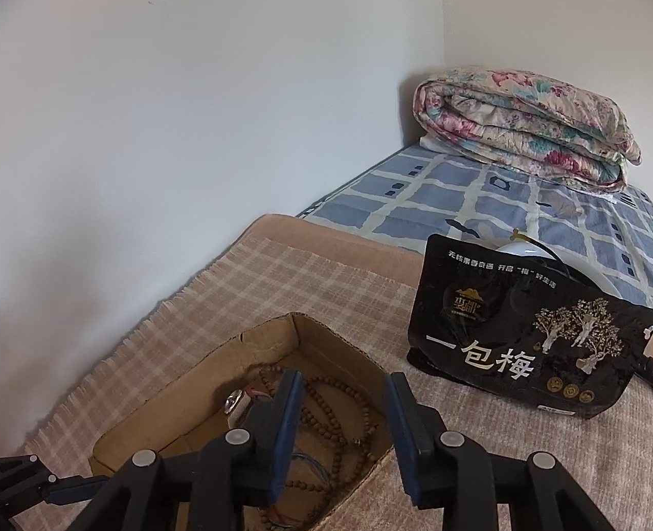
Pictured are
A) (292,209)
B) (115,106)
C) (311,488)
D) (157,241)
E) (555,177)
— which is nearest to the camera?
(311,488)

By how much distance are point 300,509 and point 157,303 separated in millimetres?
356

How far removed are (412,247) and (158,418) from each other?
431mm

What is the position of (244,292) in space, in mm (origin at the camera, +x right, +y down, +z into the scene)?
(-115, 37, 429)

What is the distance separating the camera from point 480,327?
0.816 feet

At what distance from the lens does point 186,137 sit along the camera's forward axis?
1.280 ft

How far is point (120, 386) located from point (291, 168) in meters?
0.481

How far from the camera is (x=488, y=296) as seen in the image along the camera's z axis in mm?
238

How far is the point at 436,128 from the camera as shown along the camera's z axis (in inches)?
34.27

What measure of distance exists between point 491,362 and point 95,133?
1.622ft

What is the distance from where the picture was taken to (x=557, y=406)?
224 millimetres

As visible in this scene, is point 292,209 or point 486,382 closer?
point 486,382

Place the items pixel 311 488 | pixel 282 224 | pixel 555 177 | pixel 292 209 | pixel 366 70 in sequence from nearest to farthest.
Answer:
1. pixel 311 488
2. pixel 282 224
3. pixel 292 209
4. pixel 366 70
5. pixel 555 177

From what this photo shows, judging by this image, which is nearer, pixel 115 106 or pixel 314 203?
pixel 115 106

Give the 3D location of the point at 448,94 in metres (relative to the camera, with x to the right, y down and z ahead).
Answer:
(0.356, -0.521, 0.796)

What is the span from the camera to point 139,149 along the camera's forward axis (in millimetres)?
335

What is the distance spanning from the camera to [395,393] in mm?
97

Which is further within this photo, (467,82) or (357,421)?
(467,82)

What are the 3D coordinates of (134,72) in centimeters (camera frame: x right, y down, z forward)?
(-23.9, -24.7, 28.4)

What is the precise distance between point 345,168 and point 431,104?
38.0 centimetres

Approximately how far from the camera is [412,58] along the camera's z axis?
2.864 ft

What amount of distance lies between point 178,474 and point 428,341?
0.833ft

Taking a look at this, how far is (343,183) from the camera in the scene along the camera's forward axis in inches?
30.27
